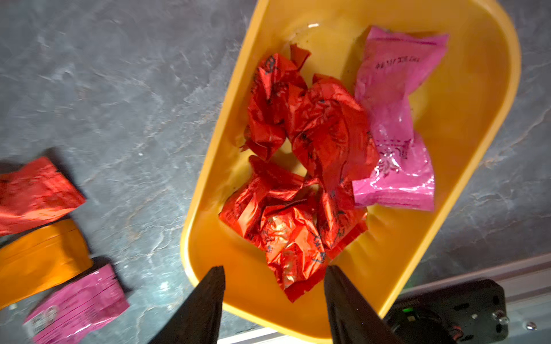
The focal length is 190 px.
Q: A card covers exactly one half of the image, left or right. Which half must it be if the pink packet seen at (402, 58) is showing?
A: left
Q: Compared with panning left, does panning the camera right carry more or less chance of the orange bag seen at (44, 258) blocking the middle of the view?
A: less
